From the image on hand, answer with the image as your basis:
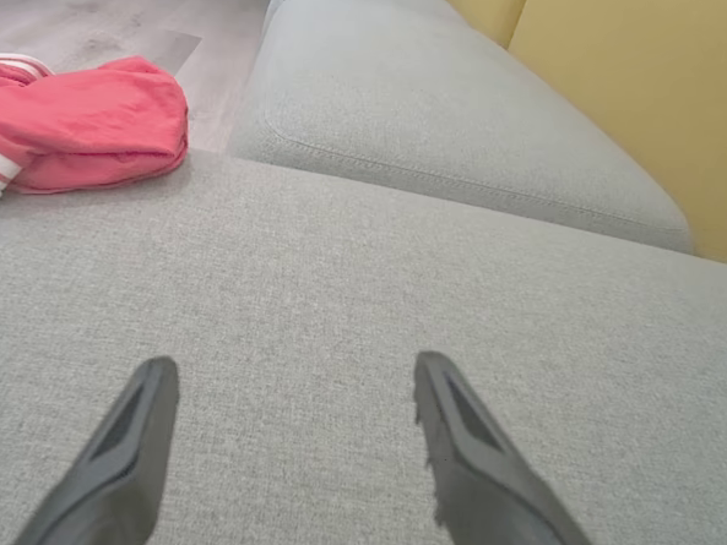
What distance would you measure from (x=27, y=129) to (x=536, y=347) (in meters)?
0.300

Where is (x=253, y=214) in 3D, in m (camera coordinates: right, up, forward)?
(-0.070, 0.036, 0.377)

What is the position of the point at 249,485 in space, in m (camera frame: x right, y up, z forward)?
(-0.041, -0.077, 0.208)

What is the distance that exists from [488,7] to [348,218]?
166.0 cm

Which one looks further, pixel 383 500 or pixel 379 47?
pixel 379 47

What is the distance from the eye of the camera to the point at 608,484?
25.6cm

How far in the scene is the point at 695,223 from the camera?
826 millimetres

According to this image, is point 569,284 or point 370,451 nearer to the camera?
point 370,451

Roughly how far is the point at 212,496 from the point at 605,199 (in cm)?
64.0

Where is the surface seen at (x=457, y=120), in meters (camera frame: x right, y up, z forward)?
(0.111, 0.181, 0.754)

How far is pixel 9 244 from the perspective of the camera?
288mm

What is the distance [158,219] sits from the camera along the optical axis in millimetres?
342

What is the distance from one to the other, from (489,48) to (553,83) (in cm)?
15.4

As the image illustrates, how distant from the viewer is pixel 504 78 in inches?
40.12

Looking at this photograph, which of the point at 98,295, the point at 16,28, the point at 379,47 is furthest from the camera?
the point at 16,28

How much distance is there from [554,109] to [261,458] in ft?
2.824

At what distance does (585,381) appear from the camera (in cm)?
31.0

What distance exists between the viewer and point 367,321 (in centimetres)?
30.6

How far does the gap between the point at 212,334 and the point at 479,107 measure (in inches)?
24.97

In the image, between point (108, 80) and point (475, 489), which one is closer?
point (475, 489)

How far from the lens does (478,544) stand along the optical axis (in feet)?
0.261

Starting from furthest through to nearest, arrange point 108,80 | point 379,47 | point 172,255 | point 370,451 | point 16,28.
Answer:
1. point 16,28
2. point 379,47
3. point 108,80
4. point 172,255
5. point 370,451

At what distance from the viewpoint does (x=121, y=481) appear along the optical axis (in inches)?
2.83
